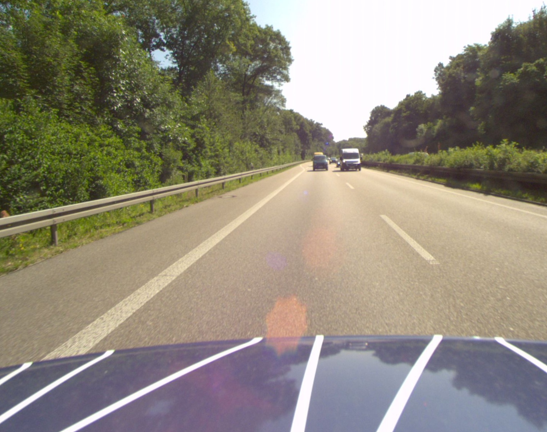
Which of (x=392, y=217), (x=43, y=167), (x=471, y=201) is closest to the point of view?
(x=392, y=217)

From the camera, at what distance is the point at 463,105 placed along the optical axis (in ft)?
162

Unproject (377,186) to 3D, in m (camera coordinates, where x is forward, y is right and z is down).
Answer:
(17.74, 5.53, -1.57)

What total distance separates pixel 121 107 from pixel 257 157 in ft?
70.7

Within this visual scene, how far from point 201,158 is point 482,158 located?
15.3 metres

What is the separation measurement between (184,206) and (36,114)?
5.19 metres

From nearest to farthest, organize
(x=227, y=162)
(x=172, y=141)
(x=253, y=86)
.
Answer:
(x=172, y=141) → (x=227, y=162) → (x=253, y=86)

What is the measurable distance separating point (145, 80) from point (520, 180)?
15.7 meters

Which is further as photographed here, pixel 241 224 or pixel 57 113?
pixel 57 113

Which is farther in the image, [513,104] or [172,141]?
[513,104]

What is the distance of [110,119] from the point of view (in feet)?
46.4

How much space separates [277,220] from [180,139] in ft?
37.0

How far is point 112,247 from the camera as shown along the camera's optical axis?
25.4ft

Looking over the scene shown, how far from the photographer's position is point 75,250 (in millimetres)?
7617

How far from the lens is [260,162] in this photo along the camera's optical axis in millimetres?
34853

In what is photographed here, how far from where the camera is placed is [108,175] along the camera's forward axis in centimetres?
1251

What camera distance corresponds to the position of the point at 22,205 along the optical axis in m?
9.21

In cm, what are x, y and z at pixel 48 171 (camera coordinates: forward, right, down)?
(979, -569, -123)

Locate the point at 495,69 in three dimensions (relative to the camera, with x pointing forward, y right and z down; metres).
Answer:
(39.29, 28.56, -18.61)

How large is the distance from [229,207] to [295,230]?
5102 millimetres

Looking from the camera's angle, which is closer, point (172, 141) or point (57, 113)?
point (57, 113)

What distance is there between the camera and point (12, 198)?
31.3ft

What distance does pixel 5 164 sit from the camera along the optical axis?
8801 mm
